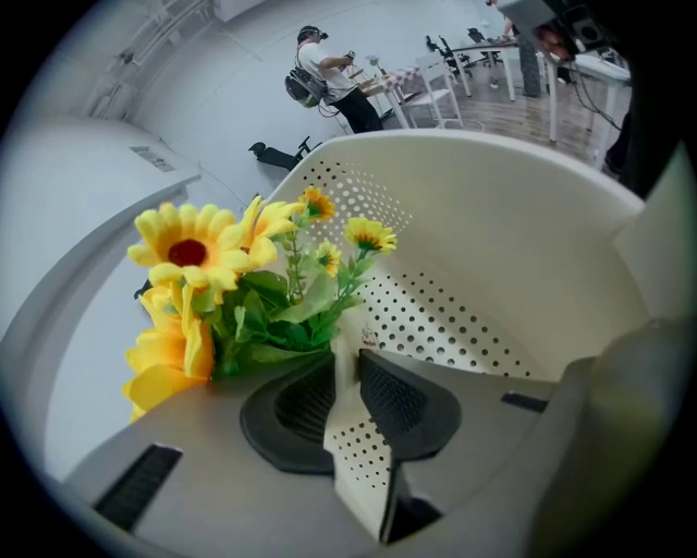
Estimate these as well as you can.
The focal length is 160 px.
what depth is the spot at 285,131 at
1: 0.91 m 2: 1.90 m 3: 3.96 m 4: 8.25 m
2
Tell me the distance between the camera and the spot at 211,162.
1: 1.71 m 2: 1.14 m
1
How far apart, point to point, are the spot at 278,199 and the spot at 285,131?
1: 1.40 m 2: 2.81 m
2
